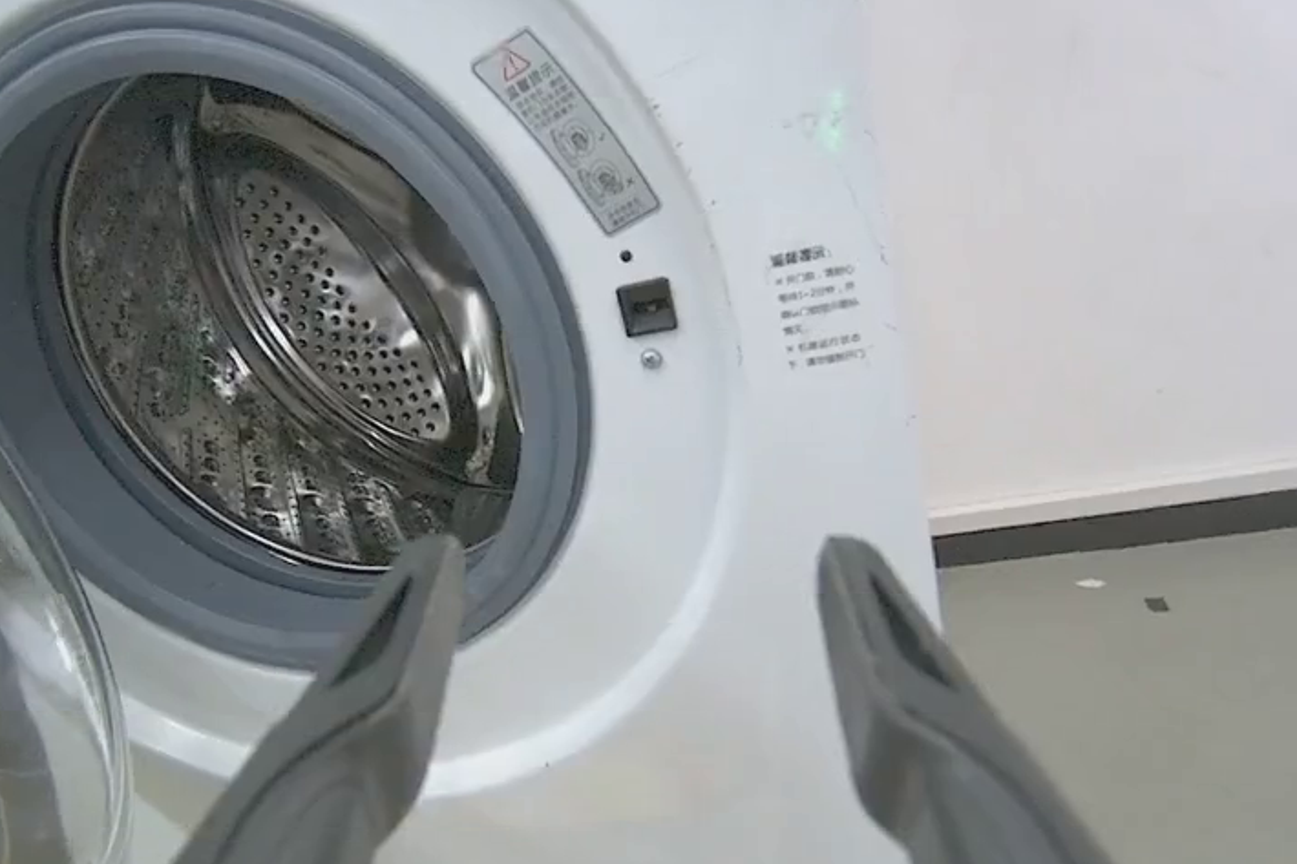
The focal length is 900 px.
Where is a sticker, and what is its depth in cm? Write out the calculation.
Location: (517, 66)
Edges: (499, 46), (640, 219)
Size in the image = sqrt((640 - 499)**2 + (219 - 46)**2) = 223 px
Physical size ~ 8.1 cm
Distance from the camera = focal length * physical size / size in the image = 900 * 8.1 / 223 = 32.7 cm
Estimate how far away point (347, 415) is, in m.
0.81
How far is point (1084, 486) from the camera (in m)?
0.87
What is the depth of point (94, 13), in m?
0.34
